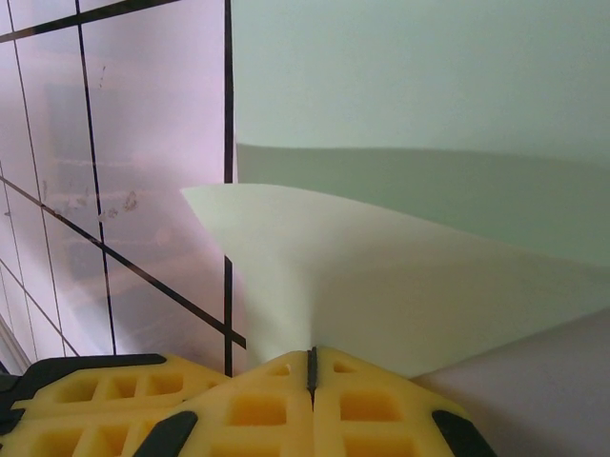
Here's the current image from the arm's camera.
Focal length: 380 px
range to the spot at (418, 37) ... 6.4 centimetres.
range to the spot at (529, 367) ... 6.3 centimetres.
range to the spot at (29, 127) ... 23.1 centimetres.
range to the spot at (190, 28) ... 10.6 centimetres.
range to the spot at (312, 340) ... 9.7 centimetres.
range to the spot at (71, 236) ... 21.5 centimetres.
